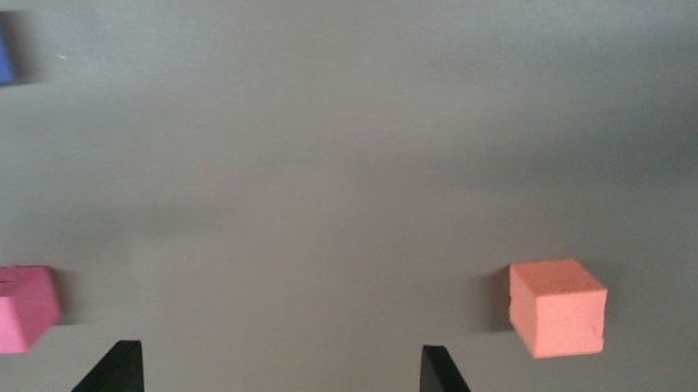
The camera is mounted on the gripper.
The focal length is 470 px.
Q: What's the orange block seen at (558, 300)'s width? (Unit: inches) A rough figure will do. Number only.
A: 3
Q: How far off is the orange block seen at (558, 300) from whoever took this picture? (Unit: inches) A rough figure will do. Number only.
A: 16
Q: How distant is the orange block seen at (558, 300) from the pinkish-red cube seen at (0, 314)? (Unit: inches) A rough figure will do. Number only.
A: 19
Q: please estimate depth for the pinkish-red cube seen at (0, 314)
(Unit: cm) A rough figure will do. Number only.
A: 42
